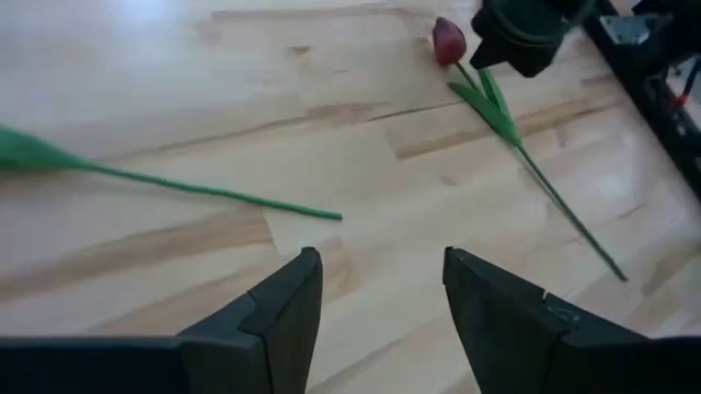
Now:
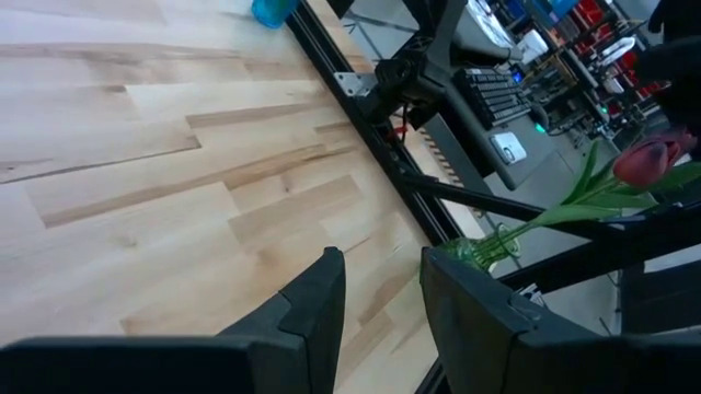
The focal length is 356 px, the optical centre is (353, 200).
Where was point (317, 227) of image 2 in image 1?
[593, 186]
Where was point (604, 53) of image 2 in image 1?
out of view
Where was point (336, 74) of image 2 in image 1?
[603, 19]
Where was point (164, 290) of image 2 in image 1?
[479, 227]
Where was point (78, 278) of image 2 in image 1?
[422, 205]
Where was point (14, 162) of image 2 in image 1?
[372, 104]
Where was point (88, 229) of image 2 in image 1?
[422, 164]
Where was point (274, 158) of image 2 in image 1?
[548, 110]
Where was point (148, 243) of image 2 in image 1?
[463, 183]
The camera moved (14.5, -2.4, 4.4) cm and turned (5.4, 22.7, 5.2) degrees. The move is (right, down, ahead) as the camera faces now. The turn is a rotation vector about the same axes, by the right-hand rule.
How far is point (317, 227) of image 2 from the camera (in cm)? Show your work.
Same point in image 1: (593, 186)
Lens distortion: small
With the camera's turn undone = (593, 186) rotated by (-5.4, -22.7, -5.2) degrees = (424, 207)
Disparity in x = 424 − 317 = 107 px
Pixels from centre = 424 − 353 = 71 px
Depth = (focal length × move right − pixels from centre × move ahead) ÷ disparity = (356 × 14.5 − 71 × 4.4) ÷ 107 = (5162 − 312.4) ÷ 107 = 4849.6 ÷ 107 = 45.3 cm
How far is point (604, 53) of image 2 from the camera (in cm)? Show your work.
Same point in image 1: out of view, so can't triangulate
Estimated depth ≈ 409.1 cm
